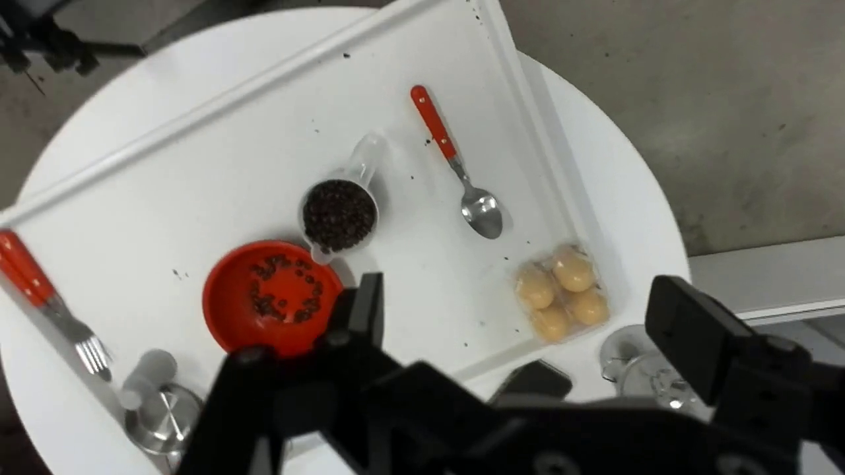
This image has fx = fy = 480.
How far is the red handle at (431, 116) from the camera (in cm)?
51.6
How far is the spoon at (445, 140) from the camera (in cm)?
54.7
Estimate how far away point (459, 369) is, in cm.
65.3
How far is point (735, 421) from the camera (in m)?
0.085
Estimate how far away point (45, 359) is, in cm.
61.9
